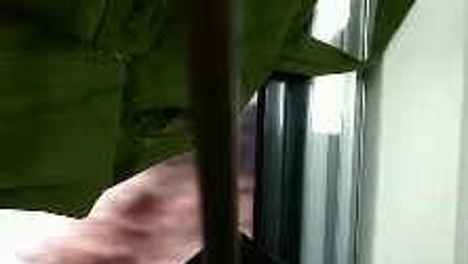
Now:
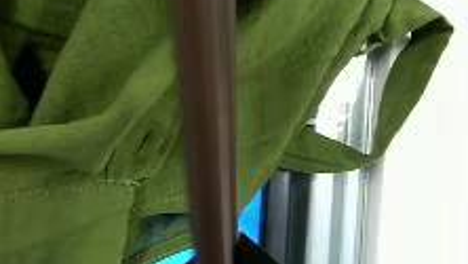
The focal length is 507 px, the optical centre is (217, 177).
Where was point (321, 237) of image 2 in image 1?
[318, 145]
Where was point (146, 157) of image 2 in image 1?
[137, 31]
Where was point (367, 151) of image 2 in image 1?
[365, 58]
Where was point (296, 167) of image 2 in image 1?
[292, 69]
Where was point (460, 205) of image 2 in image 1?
[458, 117]
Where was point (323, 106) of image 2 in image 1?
[319, 10]
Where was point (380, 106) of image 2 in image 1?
[377, 11]
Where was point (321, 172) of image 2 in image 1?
[317, 76]
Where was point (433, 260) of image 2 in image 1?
[430, 172]
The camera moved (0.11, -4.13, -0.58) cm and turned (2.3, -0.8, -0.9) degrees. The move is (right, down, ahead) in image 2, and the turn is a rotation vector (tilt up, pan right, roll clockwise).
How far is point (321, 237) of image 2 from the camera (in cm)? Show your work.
In image 1: (318, 145)
Lens distortion: small
Corrected for the turn = (318, 145) rotated by (-2.3, 0.8, 0.9) degrees = (326, 167)
Disparity in y = 167 - 237 = -70 px
Pixels from centre = 167 - 177 = -10 px
Depth = (focal length * move down - pixels from centre * move ahead) / disparity = (507 * (-4.13) - (-10) * (-0.58)) / (-70) = (-2093.91 - 5.8) / (-70) = -2099.71 / (-70) = 30.0 cm
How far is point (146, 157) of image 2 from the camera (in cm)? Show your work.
In image 1: (137, 31)
Lens distortion: small
Corrected for the turn = (137, 31) rotated by (-2.3, 0.8, 0.9) degrees = (147, 52)
Disparity in y = 52 - 157 = -105 px
Pixels from centre = 52 - 177 = -125 px
Depth = (focal length * move down - pixels from centre * move ahead) / disparity = (507 * (-4.13) - (-125) * (-0.58)) / (-105) = (-2093.91 - 72.5) / (-105) = -2166.41 / (-105) = 20.6 cm
